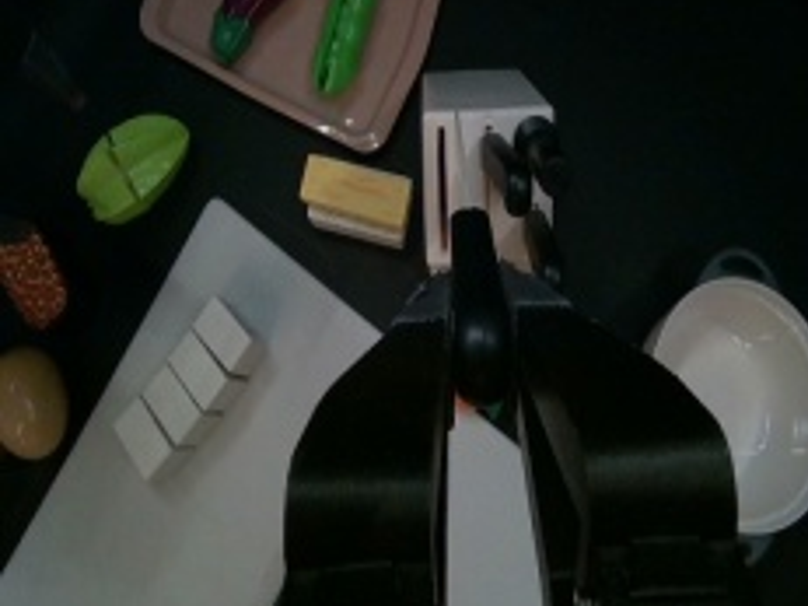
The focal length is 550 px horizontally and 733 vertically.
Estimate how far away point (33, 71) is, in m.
0.452
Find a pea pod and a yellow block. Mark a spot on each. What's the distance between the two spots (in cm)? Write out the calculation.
Pea pod: at (341, 47), depth ~ 41.8 cm
Yellow block: at (379, 197), depth ~ 39.3 cm
Difference in the image plane ~ 9.3 cm
Depth difference = 41.8 - 39.3 = 2.5 cm
Distance = sqrt(difference in the image plane**2 + depth difference**2) = sqrt(9.3**2 + 2.5**2) = 9.6 cm
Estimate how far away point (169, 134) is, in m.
0.410
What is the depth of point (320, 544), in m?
0.071
